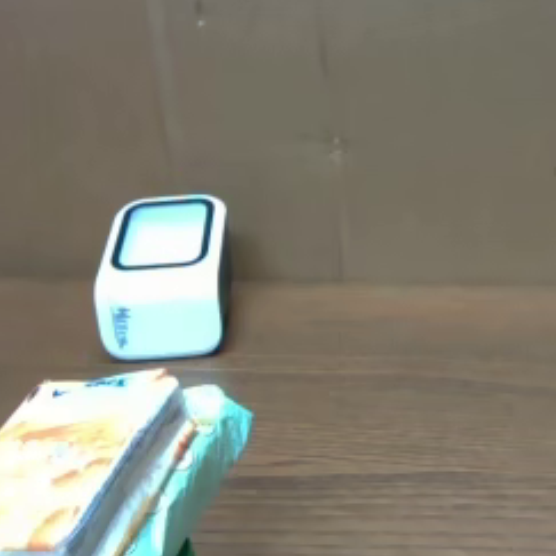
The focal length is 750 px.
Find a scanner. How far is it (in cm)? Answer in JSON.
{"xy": [165, 273], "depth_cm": 52.9}
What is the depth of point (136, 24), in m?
0.593
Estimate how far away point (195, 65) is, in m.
0.597
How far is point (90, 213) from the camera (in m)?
0.687
